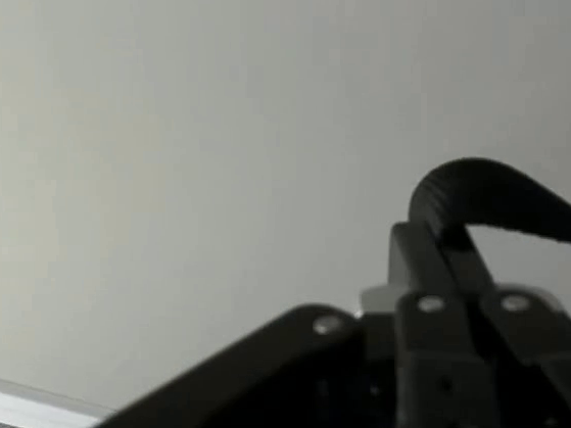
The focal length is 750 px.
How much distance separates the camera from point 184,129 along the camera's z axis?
76.4 centimetres

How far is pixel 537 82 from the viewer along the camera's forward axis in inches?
30.59

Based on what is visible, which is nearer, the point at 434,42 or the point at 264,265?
the point at 434,42

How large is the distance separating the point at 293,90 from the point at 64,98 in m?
0.225

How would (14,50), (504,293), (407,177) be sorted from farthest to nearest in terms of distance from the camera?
(407,177), (14,50), (504,293)

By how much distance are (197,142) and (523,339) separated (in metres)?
0.674

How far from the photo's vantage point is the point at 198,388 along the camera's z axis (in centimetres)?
10.4

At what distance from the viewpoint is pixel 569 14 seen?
745 millimetres

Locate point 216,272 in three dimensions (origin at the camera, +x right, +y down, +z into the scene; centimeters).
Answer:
(-7.8, 6.5, 84.6)

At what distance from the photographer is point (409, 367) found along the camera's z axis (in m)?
0.103

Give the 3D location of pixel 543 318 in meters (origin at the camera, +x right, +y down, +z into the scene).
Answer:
(0.043, 0.017, 0.124)

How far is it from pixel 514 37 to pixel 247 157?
29.8 centimetres

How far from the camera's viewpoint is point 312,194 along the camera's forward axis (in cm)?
81.2

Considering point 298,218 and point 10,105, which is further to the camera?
point 298,218

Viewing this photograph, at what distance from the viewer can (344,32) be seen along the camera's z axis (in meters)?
0.735

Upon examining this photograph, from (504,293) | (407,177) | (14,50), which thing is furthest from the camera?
(407,177)

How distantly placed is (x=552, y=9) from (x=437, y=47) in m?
0.119

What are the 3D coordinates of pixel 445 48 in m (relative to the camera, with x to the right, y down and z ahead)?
(0.162, -0.167, 0.751)

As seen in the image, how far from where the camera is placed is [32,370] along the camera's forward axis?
88.7 cm

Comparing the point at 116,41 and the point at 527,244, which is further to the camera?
the point at 527,244

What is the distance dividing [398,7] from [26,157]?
1.314 ft

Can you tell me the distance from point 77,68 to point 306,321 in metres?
0.655

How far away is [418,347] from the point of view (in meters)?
0.111
